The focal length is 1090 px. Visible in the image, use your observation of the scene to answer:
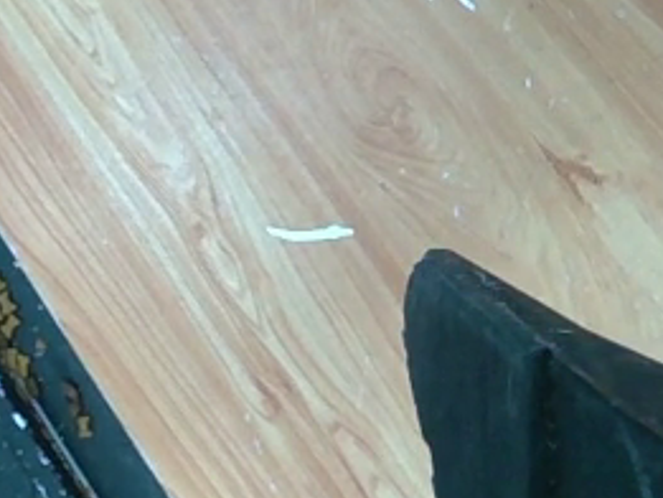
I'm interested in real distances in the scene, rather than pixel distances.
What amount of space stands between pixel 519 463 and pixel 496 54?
0.329 meters

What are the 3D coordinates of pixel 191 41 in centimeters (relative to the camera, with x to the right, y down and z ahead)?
(-5.8, -8.5, 44.2)

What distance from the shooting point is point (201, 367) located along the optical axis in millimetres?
446

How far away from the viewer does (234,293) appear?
443 millimetres

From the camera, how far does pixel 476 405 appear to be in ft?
0.401

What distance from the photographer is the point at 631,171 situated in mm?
417

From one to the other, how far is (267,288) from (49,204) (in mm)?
101

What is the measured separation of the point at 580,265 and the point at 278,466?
0.138 meters

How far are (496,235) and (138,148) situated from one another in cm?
14.6

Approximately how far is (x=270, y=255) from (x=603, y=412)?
1.151 ft

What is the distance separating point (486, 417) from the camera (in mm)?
120

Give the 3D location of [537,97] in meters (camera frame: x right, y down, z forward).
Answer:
(0.075, -0.057, 0.421)

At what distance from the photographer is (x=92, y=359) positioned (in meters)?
0.454

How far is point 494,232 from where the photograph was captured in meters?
0.426

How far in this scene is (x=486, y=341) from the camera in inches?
4.67

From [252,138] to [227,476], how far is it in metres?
0.135

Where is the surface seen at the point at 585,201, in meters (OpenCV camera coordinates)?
(0.090, -0.018, 0.420)

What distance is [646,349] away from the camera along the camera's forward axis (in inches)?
16.49
